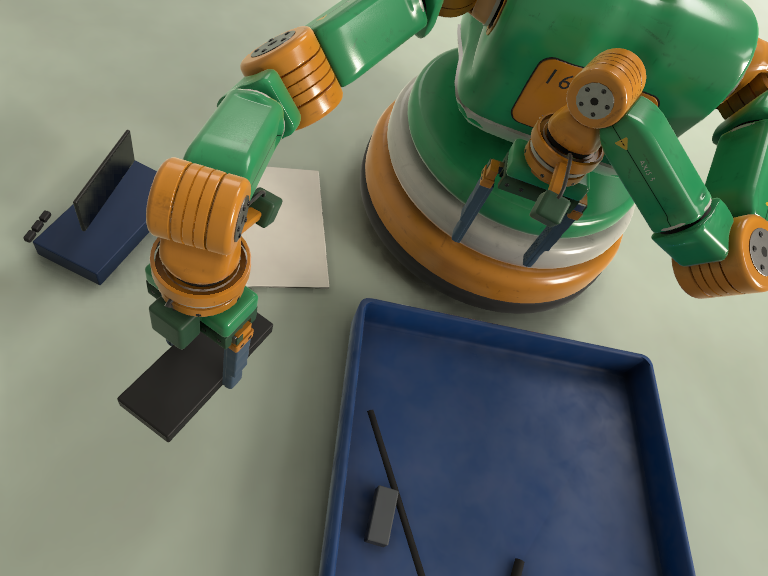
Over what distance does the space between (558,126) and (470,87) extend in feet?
0.542

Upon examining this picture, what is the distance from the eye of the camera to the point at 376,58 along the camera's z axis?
0.522 m

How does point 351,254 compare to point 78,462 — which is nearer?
point 78,462

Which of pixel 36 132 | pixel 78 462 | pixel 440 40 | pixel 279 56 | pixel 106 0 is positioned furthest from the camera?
pixel 440 40

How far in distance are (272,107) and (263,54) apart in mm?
65

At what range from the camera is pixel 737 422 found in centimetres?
85.4

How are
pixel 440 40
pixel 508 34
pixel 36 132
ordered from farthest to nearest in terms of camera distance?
pixel 440 40, pixel 36 132, pixel 508 34

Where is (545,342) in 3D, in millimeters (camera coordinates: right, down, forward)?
(224, 76, 778)

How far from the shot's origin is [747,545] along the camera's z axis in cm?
75.0

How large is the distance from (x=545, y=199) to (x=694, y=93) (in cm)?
22.1

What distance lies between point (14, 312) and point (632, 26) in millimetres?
741

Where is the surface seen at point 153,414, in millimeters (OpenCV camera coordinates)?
(-208, 114, 505)

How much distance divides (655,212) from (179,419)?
0.465 metres

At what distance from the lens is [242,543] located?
599mm

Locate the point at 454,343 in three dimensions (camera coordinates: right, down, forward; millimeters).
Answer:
(99, 78, 788)

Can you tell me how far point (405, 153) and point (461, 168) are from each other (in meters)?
0.090

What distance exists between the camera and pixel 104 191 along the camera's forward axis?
68.7cm

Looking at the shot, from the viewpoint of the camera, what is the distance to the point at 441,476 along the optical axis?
2.241 ft

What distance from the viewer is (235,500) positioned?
61.9cm

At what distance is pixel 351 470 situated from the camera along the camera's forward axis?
2.163 ft

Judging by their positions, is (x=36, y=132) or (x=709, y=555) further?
(x=36, y=132)

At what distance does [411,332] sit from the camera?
77.8 centimetres

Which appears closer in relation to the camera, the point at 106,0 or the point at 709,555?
the point at 709,555
